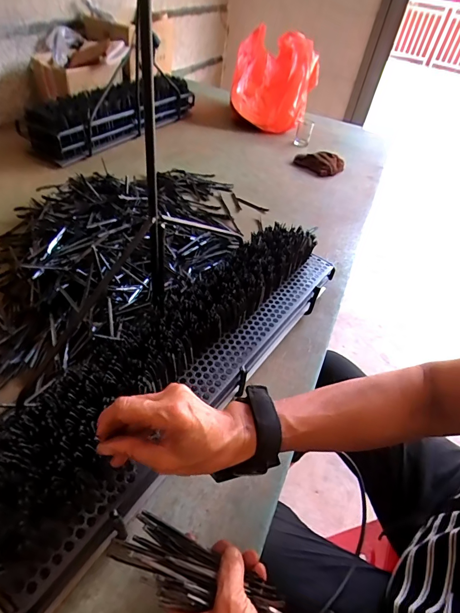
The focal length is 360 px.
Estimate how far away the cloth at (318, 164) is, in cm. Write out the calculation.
Opposite edges: (295, 156), (343, 169)
Actual span ≈ 14.9 cm
Span in the image = √((343 − 295)² + (169 − 156)²) = 50 px
Depth = focal length × actual span / span in the image = 360 × 14.9 / 50 = 107.3 cm
